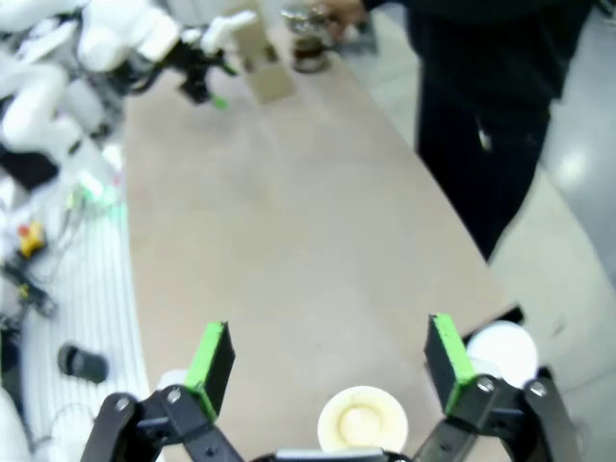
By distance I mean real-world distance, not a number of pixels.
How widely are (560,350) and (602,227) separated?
77.5 centimetres

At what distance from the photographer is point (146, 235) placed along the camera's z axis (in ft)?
2.16

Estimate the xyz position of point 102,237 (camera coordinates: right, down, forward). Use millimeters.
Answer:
(-562, -4, 846)

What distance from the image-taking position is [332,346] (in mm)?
516

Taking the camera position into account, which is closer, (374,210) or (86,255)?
(374,210)

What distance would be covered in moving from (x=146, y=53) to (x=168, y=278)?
410 millimetres

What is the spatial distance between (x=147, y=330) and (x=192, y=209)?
0.826 feet

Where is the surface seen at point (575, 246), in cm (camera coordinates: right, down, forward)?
(137.0, 4.3, 143.3)

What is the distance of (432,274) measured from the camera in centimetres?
54.8

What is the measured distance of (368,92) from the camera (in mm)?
762

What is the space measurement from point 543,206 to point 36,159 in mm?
2838

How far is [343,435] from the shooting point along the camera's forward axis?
0.44 metres

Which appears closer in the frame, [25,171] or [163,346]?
[163,346]

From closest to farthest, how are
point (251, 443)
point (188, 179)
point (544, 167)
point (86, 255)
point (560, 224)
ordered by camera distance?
point (251, 443) < point (188, 179) < point (86, 255) < point (560, 224) < point (544, 167)

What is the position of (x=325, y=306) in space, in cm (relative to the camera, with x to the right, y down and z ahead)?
(2.7, 10.7, 54.7)

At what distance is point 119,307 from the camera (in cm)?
74.6

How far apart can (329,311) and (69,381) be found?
0.67 meters

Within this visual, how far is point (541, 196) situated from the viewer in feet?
5.21

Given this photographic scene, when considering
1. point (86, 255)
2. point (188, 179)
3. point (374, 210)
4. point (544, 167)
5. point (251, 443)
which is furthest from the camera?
point (544, 167)

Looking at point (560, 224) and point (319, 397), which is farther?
point (560, 224)

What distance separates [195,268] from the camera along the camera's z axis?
60.8 centimetres

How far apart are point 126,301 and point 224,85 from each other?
60.2 centimetres

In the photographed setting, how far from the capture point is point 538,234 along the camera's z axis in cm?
149.9
